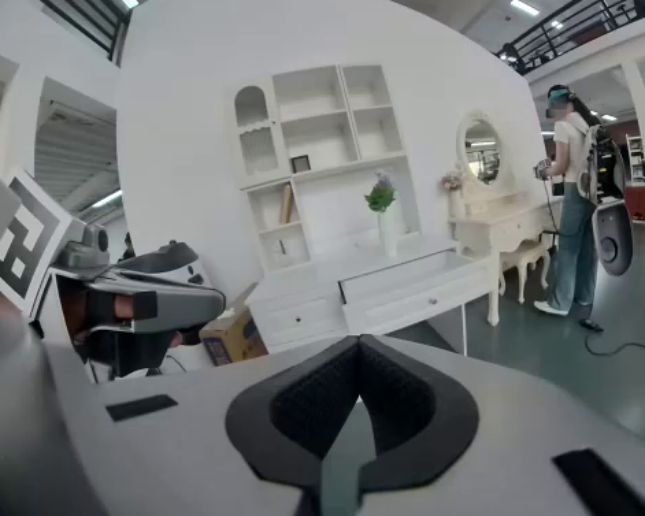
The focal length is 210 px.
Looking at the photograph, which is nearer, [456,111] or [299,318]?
[299,318]

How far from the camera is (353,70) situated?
0.97 metres

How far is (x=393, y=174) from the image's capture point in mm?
1326

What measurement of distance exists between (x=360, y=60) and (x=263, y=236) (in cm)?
138.6

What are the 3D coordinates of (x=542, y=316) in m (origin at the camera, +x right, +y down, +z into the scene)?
(1.494, 0.481, 0.942)

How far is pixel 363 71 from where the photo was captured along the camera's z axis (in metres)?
0.98

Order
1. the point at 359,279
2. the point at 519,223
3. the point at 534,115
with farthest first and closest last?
the point at 534,115
the point at 519,223
the point at 359,279

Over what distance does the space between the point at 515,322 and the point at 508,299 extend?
1.051 feet

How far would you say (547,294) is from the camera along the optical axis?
1074 mm

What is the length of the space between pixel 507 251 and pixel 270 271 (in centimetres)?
150.8

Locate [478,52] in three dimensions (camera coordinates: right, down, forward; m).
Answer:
(1.389, -1.946, 1.026)

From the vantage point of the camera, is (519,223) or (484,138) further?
(484,138)

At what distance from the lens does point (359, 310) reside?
2.140 ft

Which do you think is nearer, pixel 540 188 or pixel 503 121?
pixel 503 121

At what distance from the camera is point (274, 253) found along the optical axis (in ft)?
3.97

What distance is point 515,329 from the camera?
39.46 inches

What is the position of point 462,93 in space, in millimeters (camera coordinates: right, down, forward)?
(1112, -1367, 1141)

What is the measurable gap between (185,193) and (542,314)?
101.31 inches

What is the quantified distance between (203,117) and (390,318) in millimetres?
1561

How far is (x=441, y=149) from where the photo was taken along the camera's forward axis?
4.128 feet

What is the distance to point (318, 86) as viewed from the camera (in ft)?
3.66

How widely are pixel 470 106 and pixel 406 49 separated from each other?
72.3 centimetres

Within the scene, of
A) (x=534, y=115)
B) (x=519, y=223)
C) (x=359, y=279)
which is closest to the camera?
(x=359, y=279)
